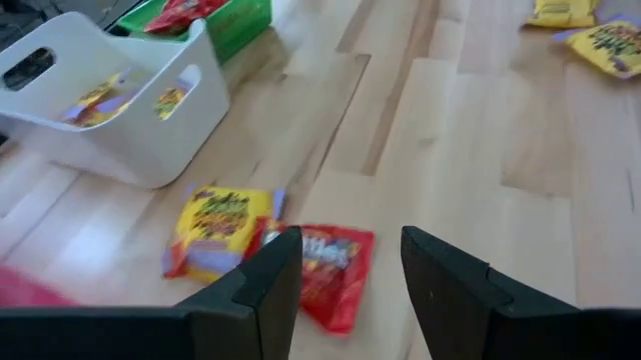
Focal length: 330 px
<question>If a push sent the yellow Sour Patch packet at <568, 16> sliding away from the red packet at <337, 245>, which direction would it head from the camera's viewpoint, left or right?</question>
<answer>Right.</answer>
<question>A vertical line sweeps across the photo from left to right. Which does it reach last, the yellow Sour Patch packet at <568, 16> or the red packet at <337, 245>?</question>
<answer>The yellow Sour Patch packet.</answer>
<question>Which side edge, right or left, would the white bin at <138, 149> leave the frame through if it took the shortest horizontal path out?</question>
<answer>Left.</answer>
